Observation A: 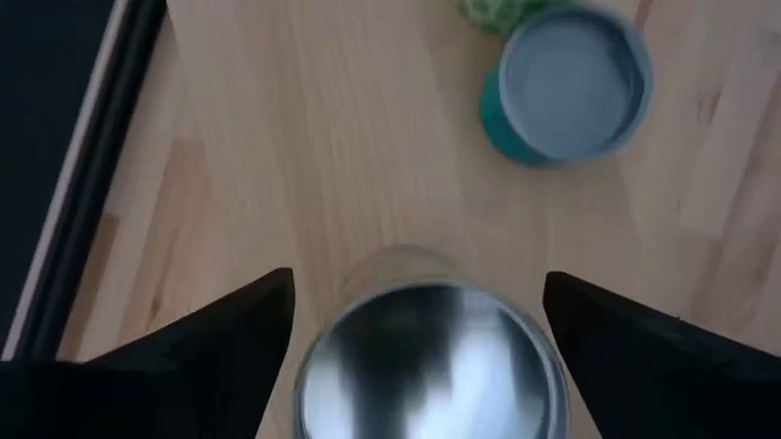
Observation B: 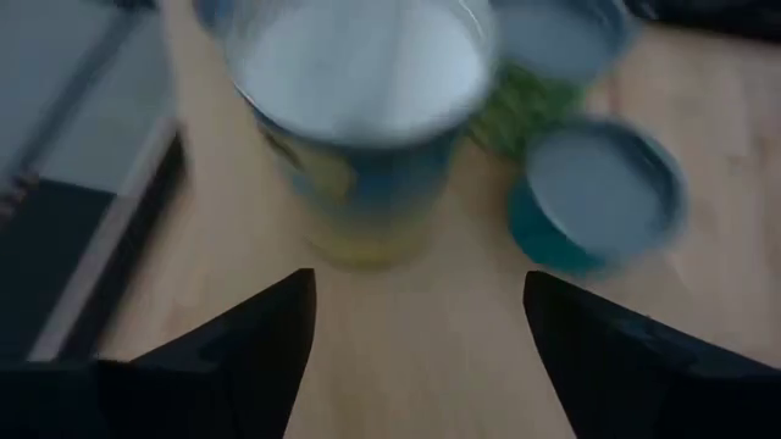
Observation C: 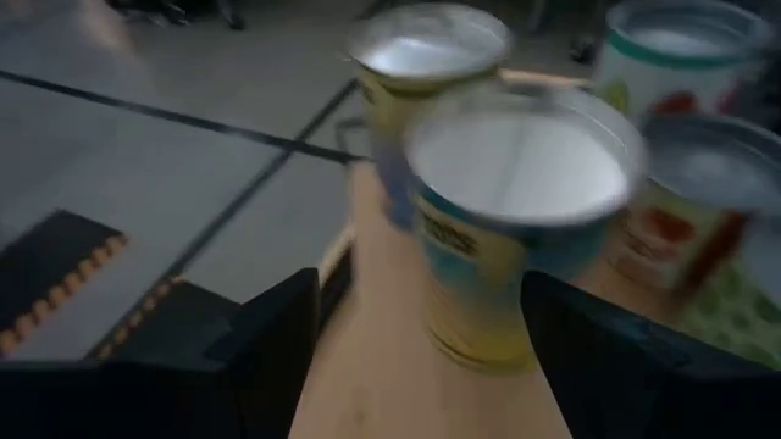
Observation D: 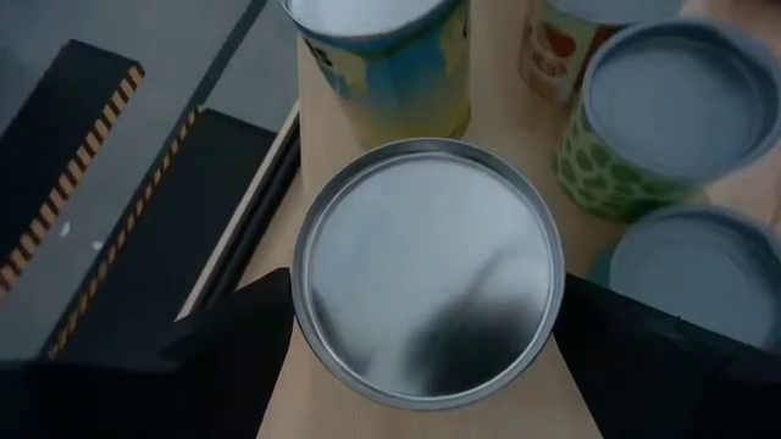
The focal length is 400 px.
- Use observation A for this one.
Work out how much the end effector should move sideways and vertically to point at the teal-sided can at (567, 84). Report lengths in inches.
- 2.5 inches to the right, 2.1 inches up
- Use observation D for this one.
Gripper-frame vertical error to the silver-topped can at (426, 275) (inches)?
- 0.4 inches up
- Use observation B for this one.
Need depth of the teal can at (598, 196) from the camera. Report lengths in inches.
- 6.4 inches
